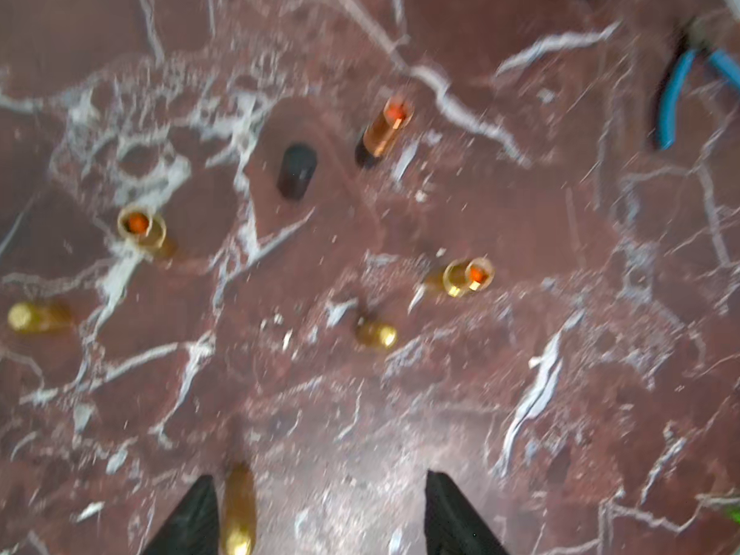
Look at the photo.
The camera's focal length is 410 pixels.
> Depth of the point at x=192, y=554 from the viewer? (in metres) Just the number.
0.074
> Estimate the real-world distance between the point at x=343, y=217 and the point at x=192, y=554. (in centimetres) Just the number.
22.6
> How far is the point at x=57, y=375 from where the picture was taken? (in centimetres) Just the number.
22.2
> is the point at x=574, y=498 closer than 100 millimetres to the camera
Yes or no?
no
